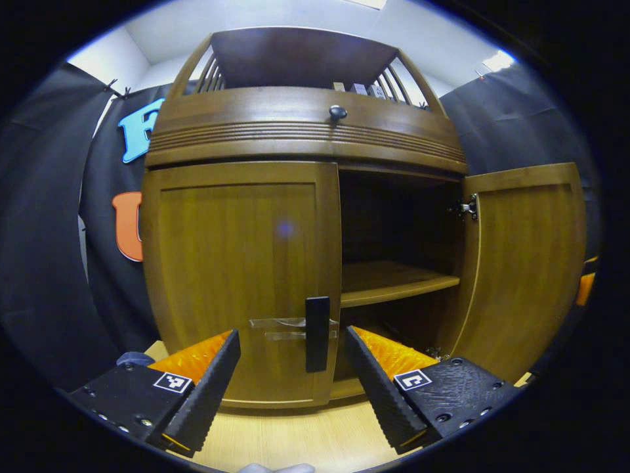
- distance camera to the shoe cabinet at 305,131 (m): 0.244
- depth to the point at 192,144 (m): 0.212
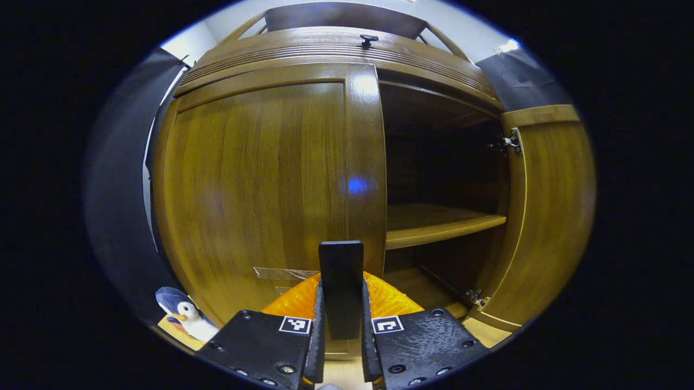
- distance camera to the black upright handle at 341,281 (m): 0.120
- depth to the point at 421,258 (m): 0.517
